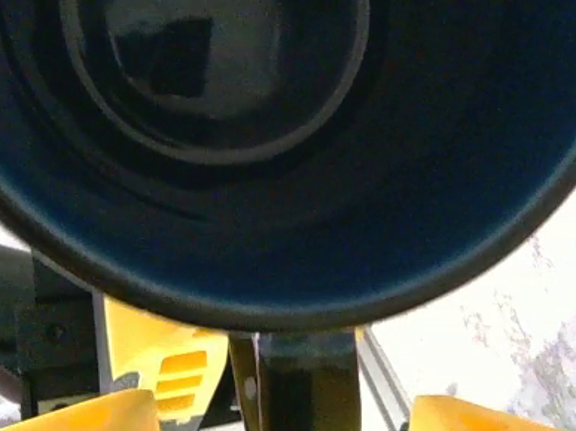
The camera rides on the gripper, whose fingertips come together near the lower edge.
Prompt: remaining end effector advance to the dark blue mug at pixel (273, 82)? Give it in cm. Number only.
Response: 5.2

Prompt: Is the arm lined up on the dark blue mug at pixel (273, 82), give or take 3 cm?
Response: no

